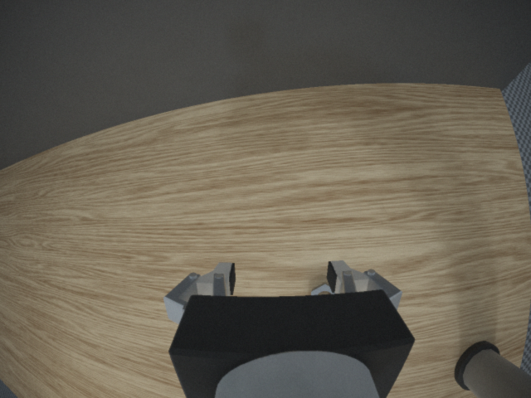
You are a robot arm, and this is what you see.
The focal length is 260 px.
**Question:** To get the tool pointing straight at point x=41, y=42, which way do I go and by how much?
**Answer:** 0.318 m left; 0.236 m up

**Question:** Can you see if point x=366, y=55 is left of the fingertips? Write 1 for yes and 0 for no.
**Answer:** 0

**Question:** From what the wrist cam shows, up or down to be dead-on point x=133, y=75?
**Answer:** Up

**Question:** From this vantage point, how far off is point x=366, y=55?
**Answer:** 0.326 m

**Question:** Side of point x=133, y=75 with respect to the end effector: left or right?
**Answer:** Left

